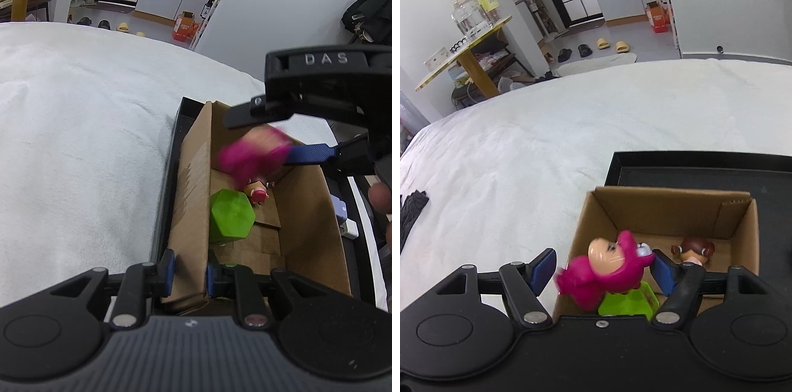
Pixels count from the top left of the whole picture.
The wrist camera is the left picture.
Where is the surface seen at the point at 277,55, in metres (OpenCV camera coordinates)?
(0.038, -0.064, 0.083)

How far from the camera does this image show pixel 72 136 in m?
0.25

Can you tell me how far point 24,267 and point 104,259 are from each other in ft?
0.26

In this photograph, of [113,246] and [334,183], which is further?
[334,183]

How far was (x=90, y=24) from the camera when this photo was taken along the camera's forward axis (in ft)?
4.71

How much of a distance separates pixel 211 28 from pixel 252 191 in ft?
4.97

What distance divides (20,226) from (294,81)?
24.4cm

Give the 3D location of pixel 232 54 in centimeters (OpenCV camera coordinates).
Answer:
(26.5, -102.6, 139.2)

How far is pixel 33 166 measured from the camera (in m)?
0.21

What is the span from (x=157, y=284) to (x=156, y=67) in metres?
0.48

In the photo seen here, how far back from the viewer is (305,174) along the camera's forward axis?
0.27 m

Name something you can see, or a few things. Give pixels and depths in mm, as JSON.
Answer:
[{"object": "cardboard box", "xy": [193, 193], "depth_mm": 175}, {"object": "green hexagonal block", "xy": [231, 216], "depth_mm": 204}]

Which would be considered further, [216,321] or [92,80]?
[92,80]

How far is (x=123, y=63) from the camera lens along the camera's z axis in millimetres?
402

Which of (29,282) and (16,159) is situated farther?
(16,159)

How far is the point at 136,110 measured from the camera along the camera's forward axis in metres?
0.32

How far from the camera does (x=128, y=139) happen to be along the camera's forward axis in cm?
28.3

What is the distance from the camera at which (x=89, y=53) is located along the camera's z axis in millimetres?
387
